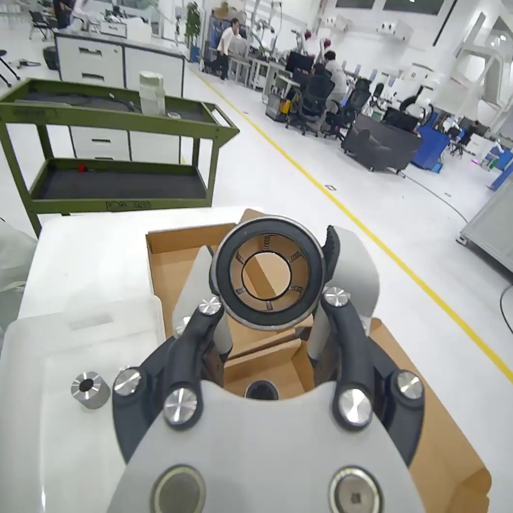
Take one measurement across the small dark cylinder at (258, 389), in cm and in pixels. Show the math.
Physical size ~ 4.6 cm
Edges: (246, 389), (277, 390)
Size in pixels = sqrt((277 - 246)**2 + (390 - 389)**2) = 31 px
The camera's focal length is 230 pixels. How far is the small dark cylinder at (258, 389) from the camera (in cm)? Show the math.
Depth = focal length * physical size / size in pixels = 230 * 4.6 / 31 = 34.1 cm
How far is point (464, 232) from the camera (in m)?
2.528
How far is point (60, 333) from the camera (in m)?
0.341
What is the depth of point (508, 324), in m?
1.733
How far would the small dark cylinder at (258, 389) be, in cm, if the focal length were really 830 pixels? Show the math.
Depth = focal length * physical size / size in pixels = 830 * 4.6 / 31 = 123.2 cm
